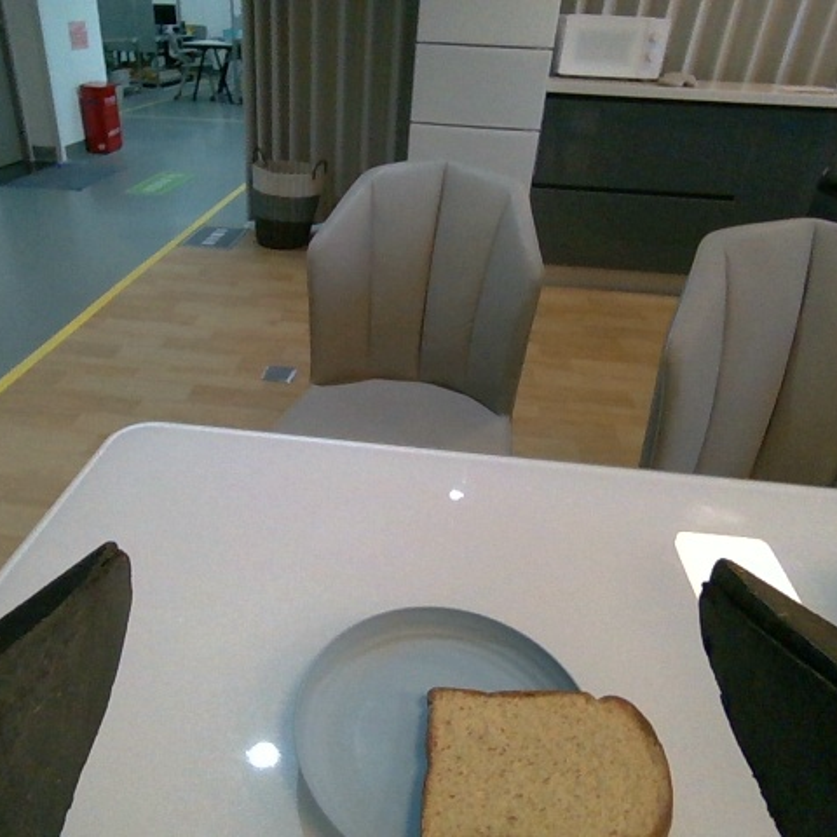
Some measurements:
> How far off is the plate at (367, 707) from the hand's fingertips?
41.3 cm
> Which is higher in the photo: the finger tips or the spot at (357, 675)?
the finger tips
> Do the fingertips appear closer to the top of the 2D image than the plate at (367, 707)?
yes
